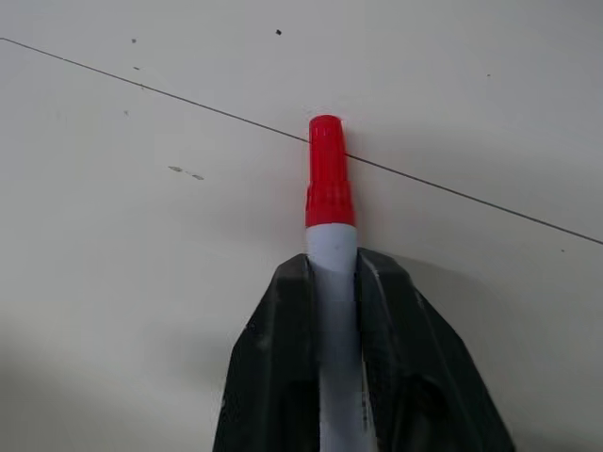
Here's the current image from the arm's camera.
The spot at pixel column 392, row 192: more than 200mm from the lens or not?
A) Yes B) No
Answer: B) No
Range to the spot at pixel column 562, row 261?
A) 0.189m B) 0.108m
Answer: B) 0.108m
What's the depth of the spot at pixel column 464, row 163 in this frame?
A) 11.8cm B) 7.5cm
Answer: A) 11.8cm
